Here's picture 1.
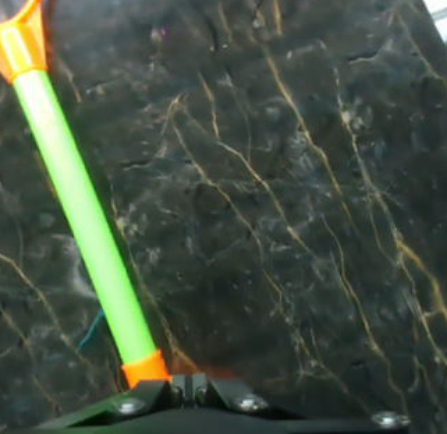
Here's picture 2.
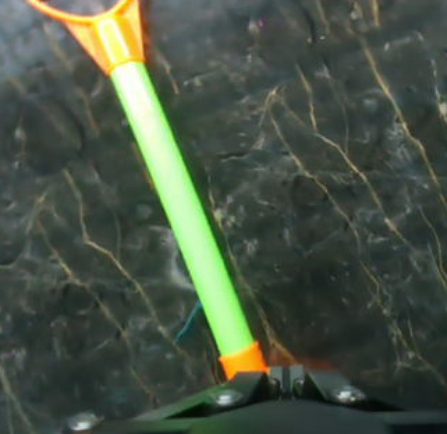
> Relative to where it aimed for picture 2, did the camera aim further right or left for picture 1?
right
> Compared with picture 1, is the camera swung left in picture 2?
yes
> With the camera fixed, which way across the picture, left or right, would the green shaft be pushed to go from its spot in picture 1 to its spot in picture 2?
right
